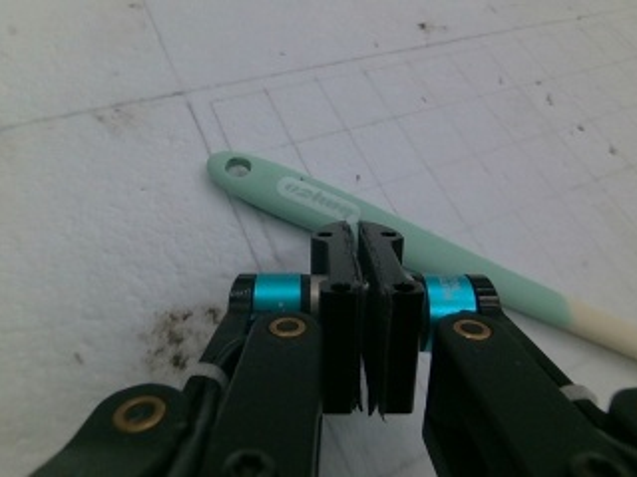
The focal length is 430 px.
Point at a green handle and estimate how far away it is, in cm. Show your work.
Pixel: (287, 193)
Opposite edges: (208, 161), (570, 311)
Apparent size = √((570 - 208)² + (311 - 161)²) = 392 px
Real size ≈ 11.4 cm
Distance from the camera = focal length · real size / apparent size = 430 · 11.4 / 392 = 12.5 cm
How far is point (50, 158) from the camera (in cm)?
12.5
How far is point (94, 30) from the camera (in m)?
0.15
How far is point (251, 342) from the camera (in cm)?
6.5
